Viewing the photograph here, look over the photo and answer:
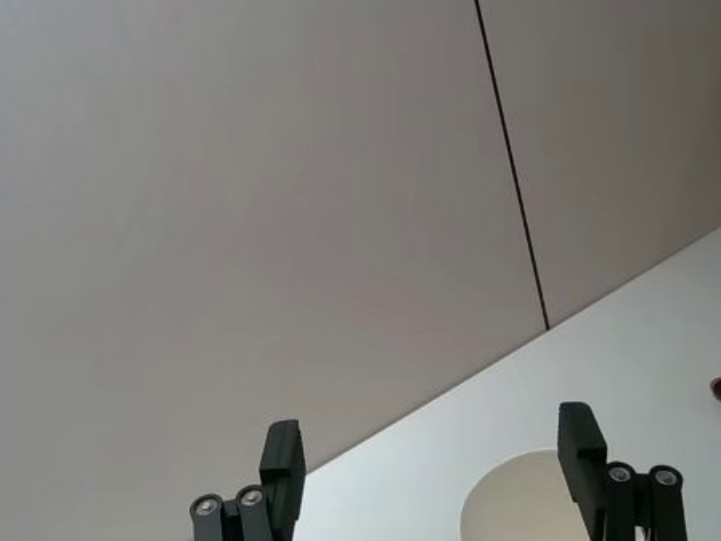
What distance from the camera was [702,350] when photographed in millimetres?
537

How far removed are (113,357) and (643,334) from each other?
0.451 metres

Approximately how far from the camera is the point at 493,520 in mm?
315

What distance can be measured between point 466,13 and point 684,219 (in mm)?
363

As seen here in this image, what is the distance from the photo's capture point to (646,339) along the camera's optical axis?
1.870 ft

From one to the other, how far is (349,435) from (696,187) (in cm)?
46.3

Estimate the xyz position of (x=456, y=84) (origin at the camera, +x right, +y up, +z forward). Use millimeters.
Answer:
(80, 154, 511)

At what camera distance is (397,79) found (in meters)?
0.486

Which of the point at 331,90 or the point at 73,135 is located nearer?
the point at 73,135

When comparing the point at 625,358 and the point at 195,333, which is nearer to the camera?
the point at 195,333

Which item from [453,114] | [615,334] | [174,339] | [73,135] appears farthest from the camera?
[615,334]

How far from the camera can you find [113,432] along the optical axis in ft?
1.515

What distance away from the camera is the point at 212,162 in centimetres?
44.3

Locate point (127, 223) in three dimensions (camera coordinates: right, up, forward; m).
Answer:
(-0.154, 0.031, 0.430)

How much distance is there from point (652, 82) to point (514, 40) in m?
0.181

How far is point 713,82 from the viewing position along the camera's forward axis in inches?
25.21

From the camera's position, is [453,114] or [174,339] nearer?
[174,339]

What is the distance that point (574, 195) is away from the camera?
0.597 m

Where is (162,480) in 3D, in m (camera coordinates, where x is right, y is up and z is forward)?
(-0.144, -0.154, 0.487)

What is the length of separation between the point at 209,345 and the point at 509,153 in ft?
0.987

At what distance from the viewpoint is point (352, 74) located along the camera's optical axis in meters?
0.470

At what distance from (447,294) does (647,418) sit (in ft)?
0.622

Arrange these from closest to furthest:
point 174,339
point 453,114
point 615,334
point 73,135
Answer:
1. point 73,135
2. point 174,339
3. point 453,114
4. point 615,334
